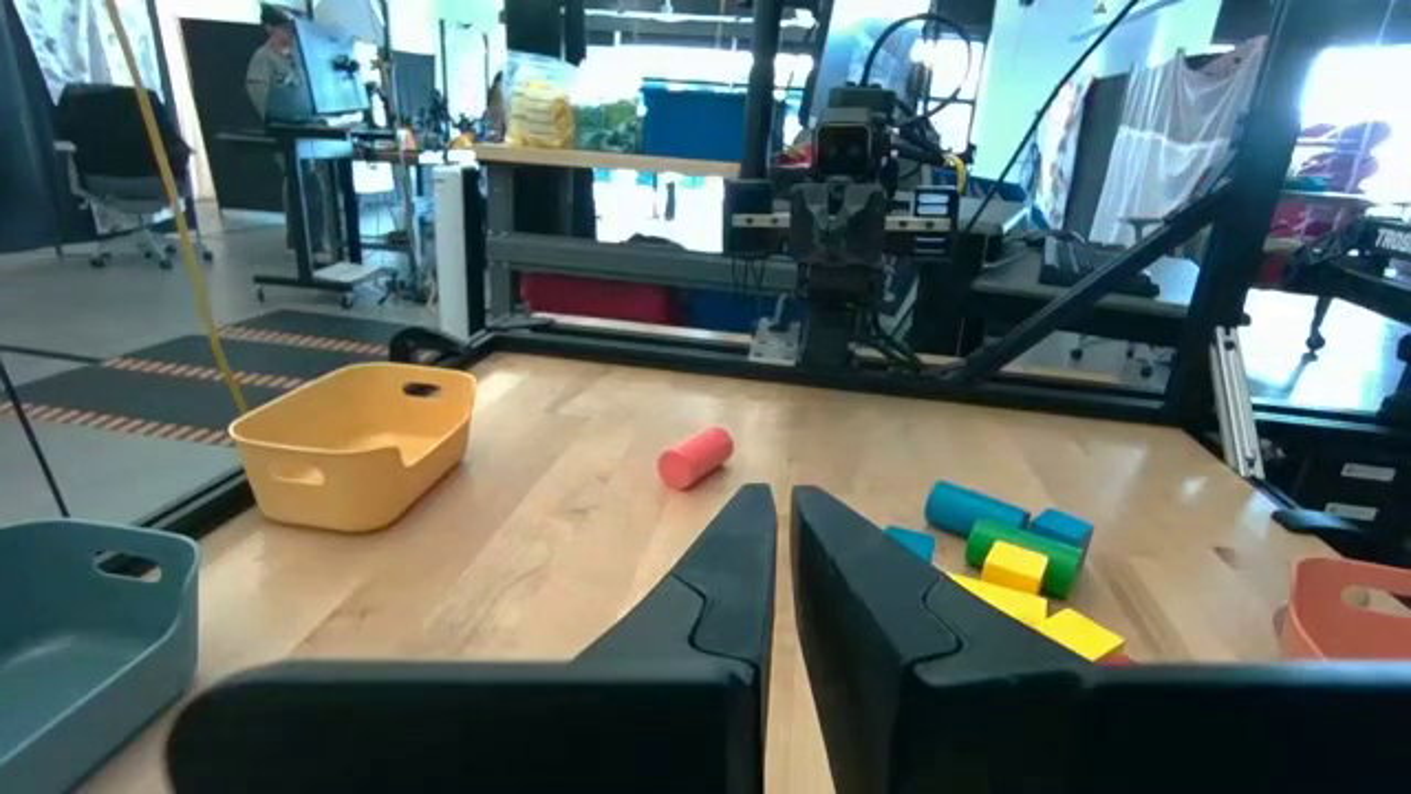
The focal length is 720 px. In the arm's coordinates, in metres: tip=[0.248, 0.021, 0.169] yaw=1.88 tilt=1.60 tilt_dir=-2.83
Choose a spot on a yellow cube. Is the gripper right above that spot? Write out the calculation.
Yellow cube: pixel (1017, 565)
Spot straight below the gripper: below the image
Error right in the image ≈ 0.166 m
Error up in the image ≈ 0.247 m
Image right, in the arm's axes = (cos(yaw), sin(yaw)) = (cos(1.88), sin(1.88)) = (-0.304, 0.953)
Image up, in the arm's axes = (-sin(yaw), cos(yaw)) = (-0.953, -0.304)
Move = error right × image right + error up × image up = 0.166 × (-0.304, 0.953) + 0.247 × (-0.953, -0.304) = (-0.286, 0.083) m
Goal = tip + move = (0.248, 0.021) + (-0.286, 0.083) = (-0.038, 0.104) m
Length of the move = √((-0.286)² + 0.083²) = 0.298 m
Lined up (within 0.02 m)? 0.298 ≥ 0.02, so no
